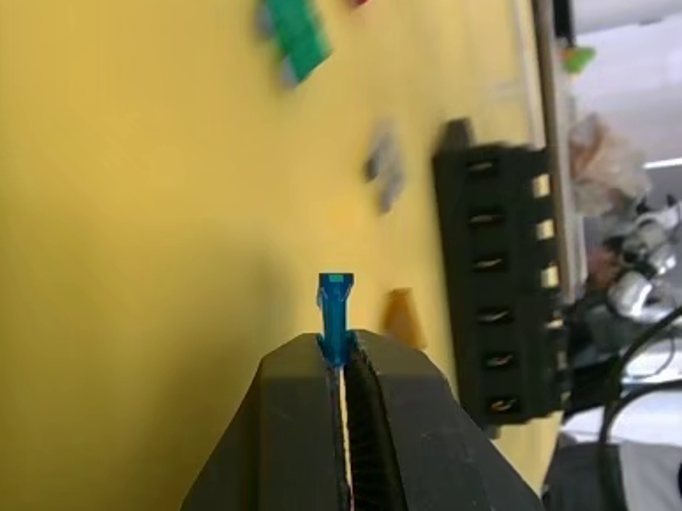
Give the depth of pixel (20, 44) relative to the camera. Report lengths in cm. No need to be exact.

8 cm

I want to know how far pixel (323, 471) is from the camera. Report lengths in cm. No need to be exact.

6 cm

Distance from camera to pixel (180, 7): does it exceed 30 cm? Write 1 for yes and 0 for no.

0

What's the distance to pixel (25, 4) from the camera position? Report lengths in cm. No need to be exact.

8 cm

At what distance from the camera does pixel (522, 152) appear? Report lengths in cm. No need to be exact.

22 cm

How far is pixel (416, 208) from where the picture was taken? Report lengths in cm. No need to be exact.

22 cm

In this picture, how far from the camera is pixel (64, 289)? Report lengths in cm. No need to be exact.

8 cm

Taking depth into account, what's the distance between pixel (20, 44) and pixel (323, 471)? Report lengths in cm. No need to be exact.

6 cm

